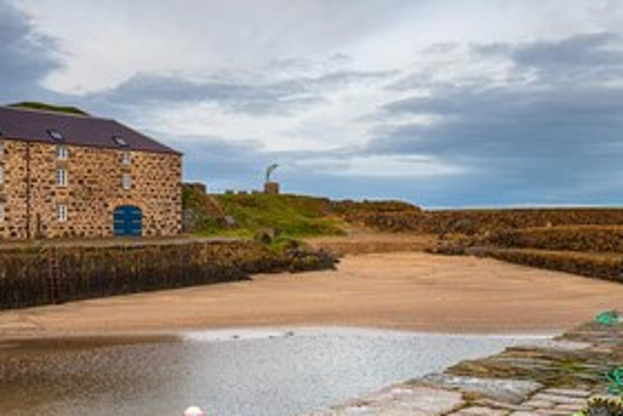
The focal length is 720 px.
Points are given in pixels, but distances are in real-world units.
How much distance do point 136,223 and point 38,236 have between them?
530cm

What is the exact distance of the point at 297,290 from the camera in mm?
25493

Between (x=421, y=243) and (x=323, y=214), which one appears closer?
(x=421, y=243)

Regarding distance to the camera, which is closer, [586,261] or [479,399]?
[479,399]

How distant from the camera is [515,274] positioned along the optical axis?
28.7m

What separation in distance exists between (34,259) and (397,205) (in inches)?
1408

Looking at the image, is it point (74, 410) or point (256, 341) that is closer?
point (74, 410)

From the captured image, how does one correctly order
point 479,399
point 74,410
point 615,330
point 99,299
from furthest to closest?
point 99,299 > point 615,330 > point 74,410 > point 479,399

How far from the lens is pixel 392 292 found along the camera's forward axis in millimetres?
24486

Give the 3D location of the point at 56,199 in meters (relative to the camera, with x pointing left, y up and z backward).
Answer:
(11.93, 0.36, -34.41)

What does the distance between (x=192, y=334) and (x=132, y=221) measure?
70.6 ft

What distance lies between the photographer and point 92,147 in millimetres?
35688

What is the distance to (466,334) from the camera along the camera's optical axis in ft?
52.3

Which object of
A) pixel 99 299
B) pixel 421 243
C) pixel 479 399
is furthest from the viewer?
pixel 421 243

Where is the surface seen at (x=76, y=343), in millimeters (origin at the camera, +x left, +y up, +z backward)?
(5124, -2998, -15909)

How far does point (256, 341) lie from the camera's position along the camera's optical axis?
621 inches

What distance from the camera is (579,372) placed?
8.60 meters

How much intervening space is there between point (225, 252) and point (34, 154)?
10834 mm

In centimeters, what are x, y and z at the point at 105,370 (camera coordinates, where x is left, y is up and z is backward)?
(364, -290, -1286)

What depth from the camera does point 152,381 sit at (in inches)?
466

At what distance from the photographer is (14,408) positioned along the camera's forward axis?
10325mm

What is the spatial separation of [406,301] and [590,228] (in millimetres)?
15757

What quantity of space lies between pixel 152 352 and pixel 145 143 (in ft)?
83.7
